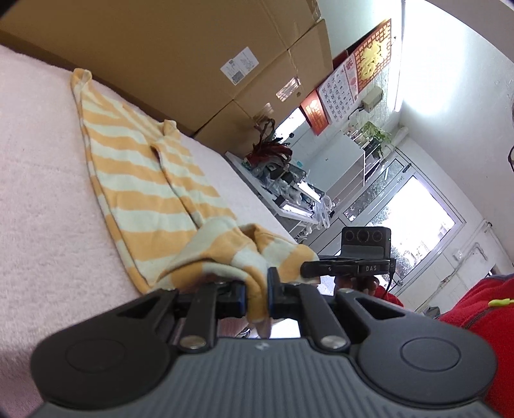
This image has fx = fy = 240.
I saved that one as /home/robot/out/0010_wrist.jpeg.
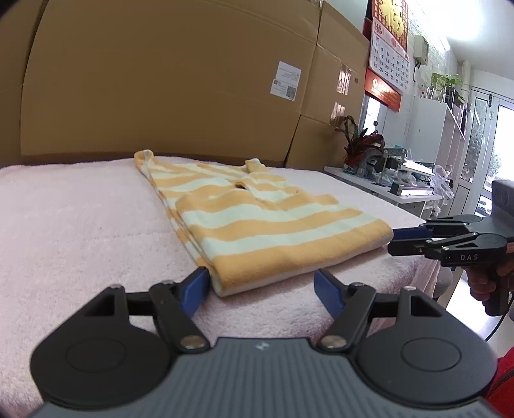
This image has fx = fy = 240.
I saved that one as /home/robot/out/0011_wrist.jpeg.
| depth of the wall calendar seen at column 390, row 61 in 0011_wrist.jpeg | 29.7 in |
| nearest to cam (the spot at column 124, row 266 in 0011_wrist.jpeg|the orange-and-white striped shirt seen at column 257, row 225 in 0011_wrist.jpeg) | the spot at column 124, row 266 in 0011_wrist.jpeg |
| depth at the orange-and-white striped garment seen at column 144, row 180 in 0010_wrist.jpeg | 9.5 in |
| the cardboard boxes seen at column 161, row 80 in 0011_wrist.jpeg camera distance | 15.3 in |
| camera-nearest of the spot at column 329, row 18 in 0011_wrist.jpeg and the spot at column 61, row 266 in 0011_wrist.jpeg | the spot at column 61, row 266 in 0011_wrist.jpeg |
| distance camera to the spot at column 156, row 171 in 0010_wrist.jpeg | 11.1 in |
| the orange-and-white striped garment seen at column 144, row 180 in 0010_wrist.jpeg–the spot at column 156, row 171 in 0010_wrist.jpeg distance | 1.7 in |
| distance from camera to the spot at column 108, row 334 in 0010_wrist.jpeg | 2.1 in |
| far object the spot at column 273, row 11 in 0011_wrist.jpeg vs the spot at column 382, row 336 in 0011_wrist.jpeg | the spot at column 273, row 11 in 0011_wrist.jpeg |
